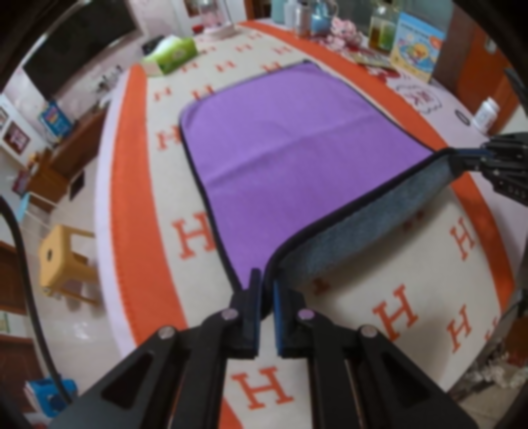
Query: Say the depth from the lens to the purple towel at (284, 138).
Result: 236 millimetres
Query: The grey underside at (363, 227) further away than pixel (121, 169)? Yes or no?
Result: no
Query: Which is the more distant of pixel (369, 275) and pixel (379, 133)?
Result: pixel (379, 133)
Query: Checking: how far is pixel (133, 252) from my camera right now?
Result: 208 millimetres
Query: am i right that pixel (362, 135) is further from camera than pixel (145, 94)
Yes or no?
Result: no
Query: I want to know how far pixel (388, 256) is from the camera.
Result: 177 millimetres
